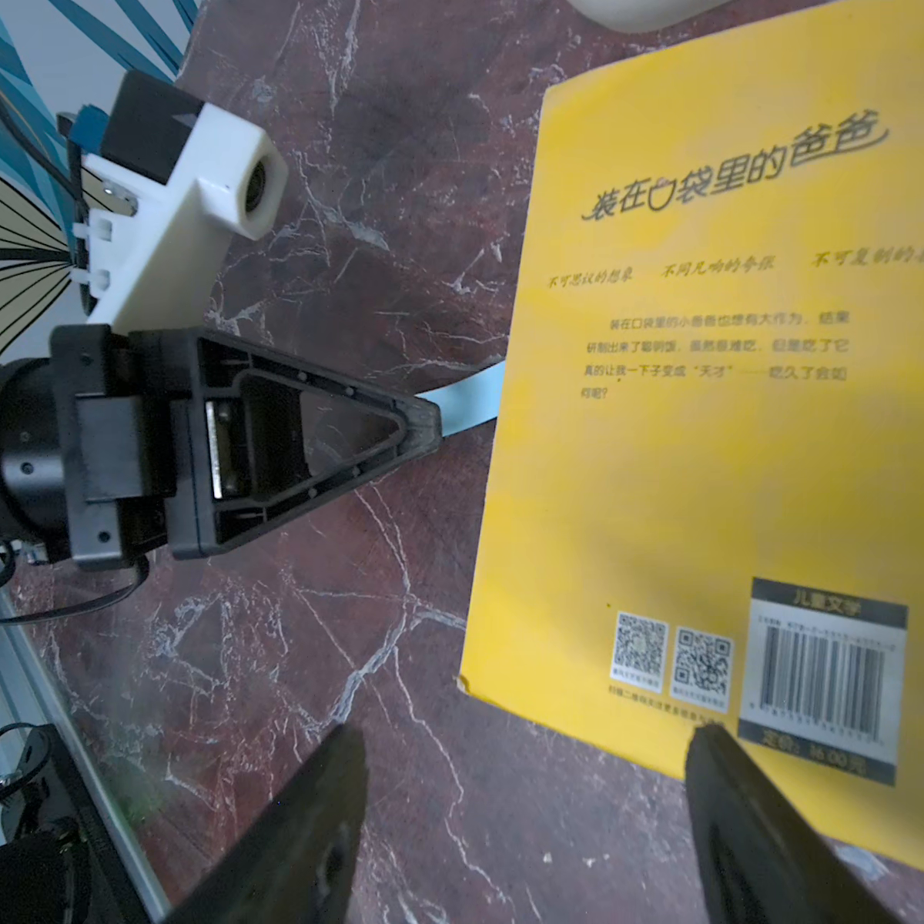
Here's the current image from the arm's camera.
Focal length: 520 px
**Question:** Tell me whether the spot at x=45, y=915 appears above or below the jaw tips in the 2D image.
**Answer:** Below.

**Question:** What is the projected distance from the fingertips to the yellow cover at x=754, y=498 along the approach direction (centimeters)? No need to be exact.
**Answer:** Around 6 centimeters.

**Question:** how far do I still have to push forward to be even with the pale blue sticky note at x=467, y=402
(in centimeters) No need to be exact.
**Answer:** Around 13 centimeters.

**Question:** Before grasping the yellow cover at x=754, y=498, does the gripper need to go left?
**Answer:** No.

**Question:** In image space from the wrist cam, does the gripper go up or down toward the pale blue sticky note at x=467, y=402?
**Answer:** Up.

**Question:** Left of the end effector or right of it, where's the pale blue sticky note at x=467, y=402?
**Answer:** Left.

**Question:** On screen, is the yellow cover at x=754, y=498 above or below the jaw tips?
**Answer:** Above.

